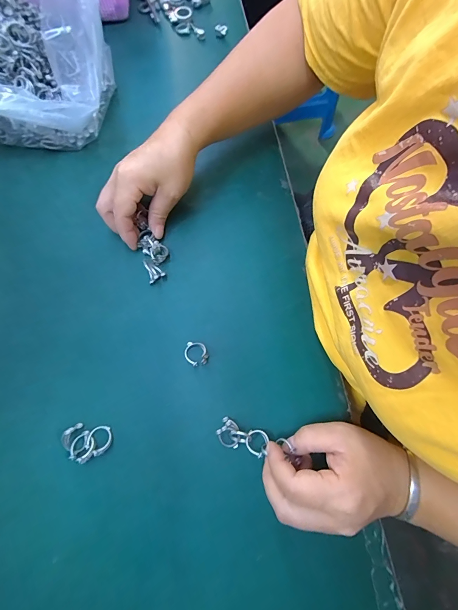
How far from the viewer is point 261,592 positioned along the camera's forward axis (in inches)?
10.04

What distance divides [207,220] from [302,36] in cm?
19.5

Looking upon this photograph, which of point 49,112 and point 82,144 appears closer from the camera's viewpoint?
point 49,112

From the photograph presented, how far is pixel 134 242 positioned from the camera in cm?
32.9

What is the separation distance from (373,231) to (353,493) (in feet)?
0.590

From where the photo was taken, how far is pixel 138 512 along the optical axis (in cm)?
27.2

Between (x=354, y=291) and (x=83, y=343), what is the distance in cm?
26.3

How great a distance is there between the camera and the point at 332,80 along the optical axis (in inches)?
10.73

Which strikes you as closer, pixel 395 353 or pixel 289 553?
pixel 395 353

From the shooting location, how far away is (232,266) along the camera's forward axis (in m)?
0.337

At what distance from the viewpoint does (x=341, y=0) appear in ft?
0.700

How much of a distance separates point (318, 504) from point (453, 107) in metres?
0.253

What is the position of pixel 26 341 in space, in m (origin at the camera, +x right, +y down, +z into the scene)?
(-0.205, 0.036, 0.317)

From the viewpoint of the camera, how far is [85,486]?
27.6 cm

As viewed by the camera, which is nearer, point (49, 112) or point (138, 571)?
point (138, 571)

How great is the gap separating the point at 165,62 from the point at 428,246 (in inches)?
18.37

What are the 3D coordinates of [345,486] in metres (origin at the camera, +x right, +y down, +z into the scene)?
(0.082, 0.127, 0.217)

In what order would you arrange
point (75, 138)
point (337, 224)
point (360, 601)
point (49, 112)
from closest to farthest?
1. point (337, 224)
2. point (360, 601)
3. point (49, 112)
4. point (75, 138)

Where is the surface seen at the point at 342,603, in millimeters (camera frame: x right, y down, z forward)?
(93, 242, 256)

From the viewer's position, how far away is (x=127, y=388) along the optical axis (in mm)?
302

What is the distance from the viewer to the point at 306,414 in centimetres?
29.5

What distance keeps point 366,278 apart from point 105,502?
0.284 meters

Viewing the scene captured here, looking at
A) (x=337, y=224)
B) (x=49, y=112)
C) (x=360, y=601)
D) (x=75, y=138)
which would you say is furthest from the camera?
(x=75, y=138)
